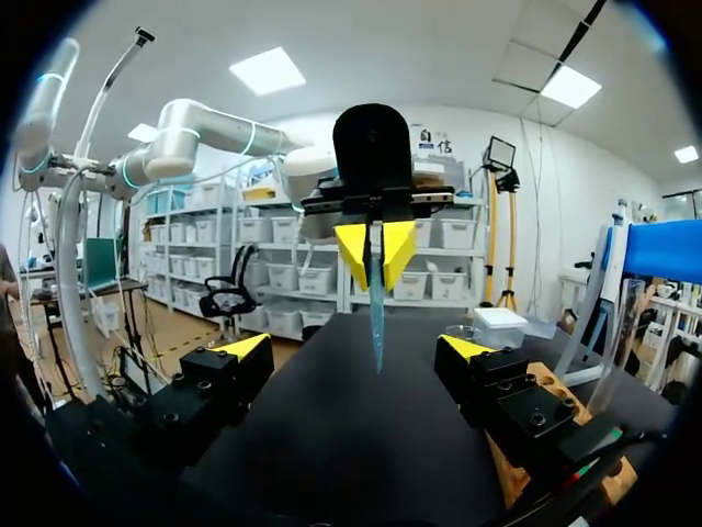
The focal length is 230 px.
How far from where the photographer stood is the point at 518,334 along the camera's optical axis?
0.399 meters

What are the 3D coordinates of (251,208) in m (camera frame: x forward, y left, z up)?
(2.515, 1.229, 0.577)

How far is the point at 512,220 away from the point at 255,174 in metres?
2.892

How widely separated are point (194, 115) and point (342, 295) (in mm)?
1700

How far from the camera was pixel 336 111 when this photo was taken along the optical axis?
7.845 ft

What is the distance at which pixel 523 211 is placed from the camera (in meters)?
1.996

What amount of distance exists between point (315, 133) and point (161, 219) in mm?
2709

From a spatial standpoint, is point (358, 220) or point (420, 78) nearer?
point (358, 220)

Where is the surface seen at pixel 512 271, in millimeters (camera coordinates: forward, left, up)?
(1637, -1335, -127)

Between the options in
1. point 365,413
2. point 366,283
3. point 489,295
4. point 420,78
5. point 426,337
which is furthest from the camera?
point 420,78

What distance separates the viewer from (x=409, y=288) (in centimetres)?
175.9

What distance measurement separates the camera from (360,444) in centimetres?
19.9

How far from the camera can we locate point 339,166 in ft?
0.648

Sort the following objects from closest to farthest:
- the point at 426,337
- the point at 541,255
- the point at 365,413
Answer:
the point at 365,413, the point at 426,337, the point at 541,255

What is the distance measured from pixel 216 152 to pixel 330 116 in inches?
71.68

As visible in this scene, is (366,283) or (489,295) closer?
(366,283)

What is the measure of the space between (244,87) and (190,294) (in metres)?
2.525

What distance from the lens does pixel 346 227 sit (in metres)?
0.148

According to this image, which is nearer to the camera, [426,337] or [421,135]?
[426,337]

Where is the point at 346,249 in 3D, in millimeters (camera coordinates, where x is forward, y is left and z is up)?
(133, 5, 4)

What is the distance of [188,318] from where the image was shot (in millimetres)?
2314

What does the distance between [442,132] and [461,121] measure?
29.9 cm

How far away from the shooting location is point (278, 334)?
6.632 ft
